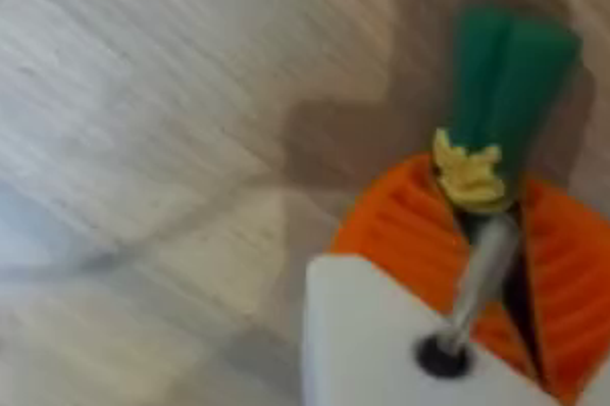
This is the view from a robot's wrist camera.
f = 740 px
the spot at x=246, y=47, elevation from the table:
0.0 inches
